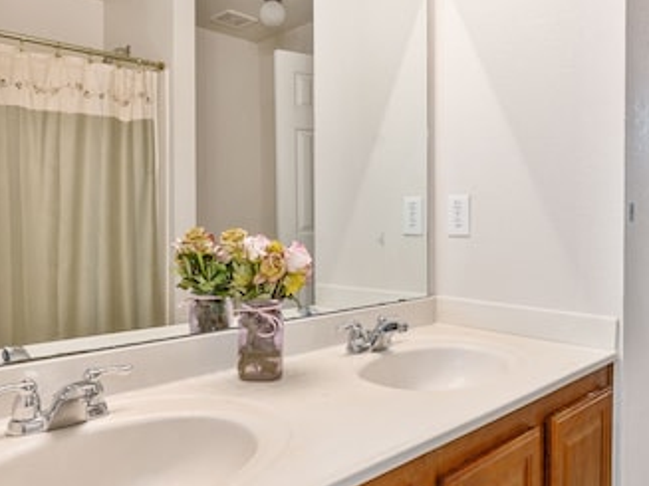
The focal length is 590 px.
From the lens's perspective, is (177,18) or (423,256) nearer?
(177,18)

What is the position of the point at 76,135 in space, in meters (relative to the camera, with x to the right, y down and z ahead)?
(-0.49, -0.22, 1.17)

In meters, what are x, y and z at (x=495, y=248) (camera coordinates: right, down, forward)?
(0.52, 0.02, 1.76)

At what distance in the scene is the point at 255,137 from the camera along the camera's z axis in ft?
4.93

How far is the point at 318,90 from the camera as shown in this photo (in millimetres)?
1662

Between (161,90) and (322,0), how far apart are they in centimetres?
61

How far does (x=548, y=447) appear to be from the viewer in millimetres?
1278

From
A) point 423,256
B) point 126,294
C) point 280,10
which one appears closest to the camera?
point 126,294

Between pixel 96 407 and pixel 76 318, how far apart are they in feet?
0.73

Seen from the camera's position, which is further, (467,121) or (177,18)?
(467,121)

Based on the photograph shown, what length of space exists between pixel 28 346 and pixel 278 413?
1.57ft

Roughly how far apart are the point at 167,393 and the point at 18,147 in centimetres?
54

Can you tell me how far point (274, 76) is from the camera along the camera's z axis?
154 centimetres

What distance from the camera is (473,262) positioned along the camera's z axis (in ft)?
5.97

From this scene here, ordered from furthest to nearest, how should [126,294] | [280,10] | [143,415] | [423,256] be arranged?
[423,256] > [280,10] > [126,294] > [143,415]

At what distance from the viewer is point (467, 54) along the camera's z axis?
5.89 feet

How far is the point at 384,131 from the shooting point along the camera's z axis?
1872 mm

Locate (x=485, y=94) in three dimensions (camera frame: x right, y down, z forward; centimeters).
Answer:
(49, -46, 176)

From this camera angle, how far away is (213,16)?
141cm

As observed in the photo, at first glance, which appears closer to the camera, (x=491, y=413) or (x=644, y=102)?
(x=491, y=413)

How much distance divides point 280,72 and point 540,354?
1006 mm

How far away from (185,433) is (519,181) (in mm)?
1158

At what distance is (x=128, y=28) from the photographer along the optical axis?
1.22 meters
